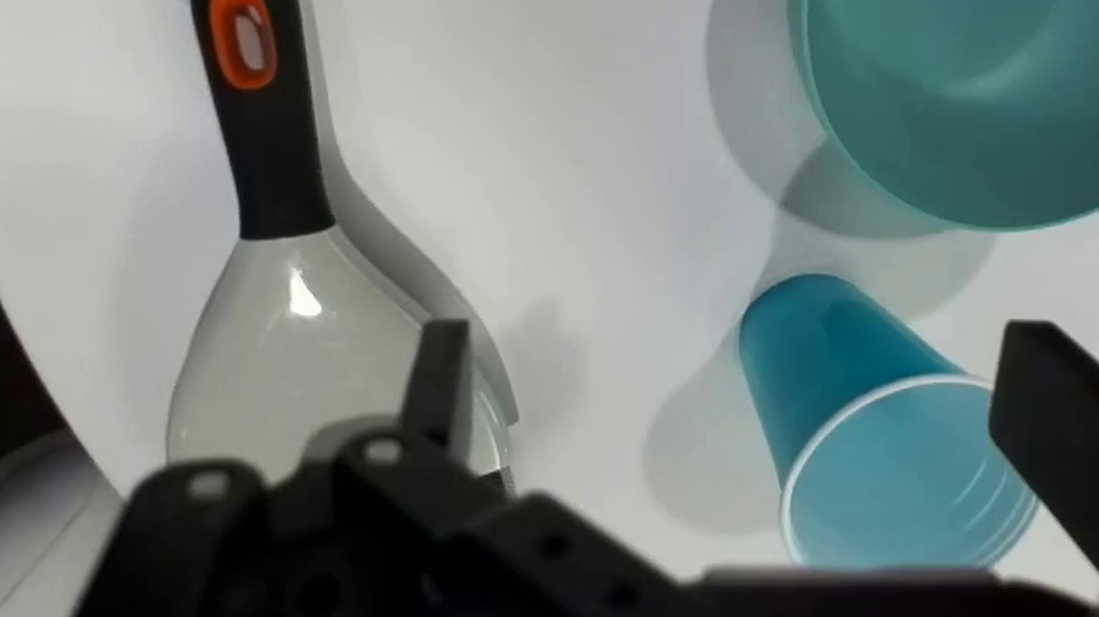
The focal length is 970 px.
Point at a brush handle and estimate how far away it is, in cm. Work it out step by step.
Pixel: (248, 13)
Endpoints: (214, 104), (311, 85)
Apparent size = sqrt((311 - 214)^2 + (104 - 85)^2) = 99 px
Physical size ≈ 3.4 cm
Distance = focal length * physical size / apparent size = 970 * 3.4 / 99 = 33.3 cm
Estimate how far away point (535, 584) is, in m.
0.086
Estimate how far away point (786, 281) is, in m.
0.435
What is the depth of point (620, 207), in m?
0.414
